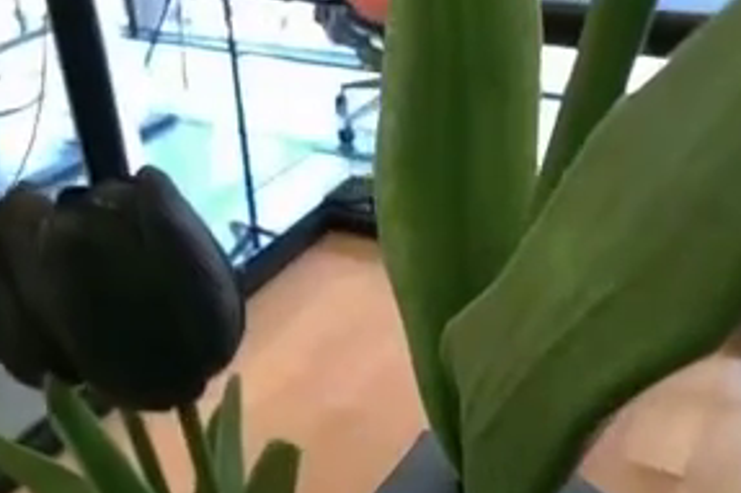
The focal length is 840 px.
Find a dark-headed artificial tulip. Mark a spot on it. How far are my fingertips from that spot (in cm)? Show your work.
Where the fingertips would meet: at (461, 484), depth ≈ 11.0 cm
Dark-headed artificial tulip: at (138, 269), depth ≈ 15.0 cm
Forward = object depth - fingertip depth = 15.0 - 11.0 = 4.0 cm
Right of the fingertips ≈ -5.4 cm
Down from the fingertips ≈ -3.1 cm
Straight-line distance = √(forward² + right² + down²) = √(4.0² + (-5.4)² + (-3.1)²) = 7.4 cm
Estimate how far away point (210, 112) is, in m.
3.501
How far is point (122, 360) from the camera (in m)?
0.153
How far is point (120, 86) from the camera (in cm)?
223.5
